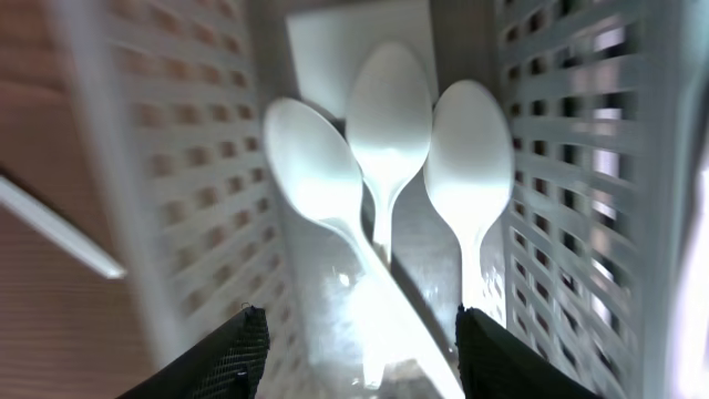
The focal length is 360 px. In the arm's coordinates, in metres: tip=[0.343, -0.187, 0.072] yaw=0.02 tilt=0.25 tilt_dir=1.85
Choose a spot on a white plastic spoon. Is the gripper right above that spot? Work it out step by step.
White plastic spoon: pixel (390, 109)
Where the gripper would land: (365, 237)
Gap right in the image ≈ 0.009 m
Gap up in the image ≈ 0.058 m
Image right, in the arm's axes = (cos(yaw), sin(yaw)) = (cos(0.02), sin(0.02)) = (1.000, 0.020)
Image up, in the arm's axes = (-sin(yaw), cos(yaw)) = (-0.020, 1.000)
Move = gap right * image right + gap up * image up = 0.009 * (1.000, 0.020) + 0.058 * (-0.020, 1.000) = (0.008, 0.058) m
New position = tip + move = (0.343, -0.187) + (0.008, 0.058) = (0.351, -0.129) m
Distance to move = sqrt(0.008^2 + 0.058^2) = 0.059 m
Lined up (within 0.02 m)? 0.059 >= 0.02, so no
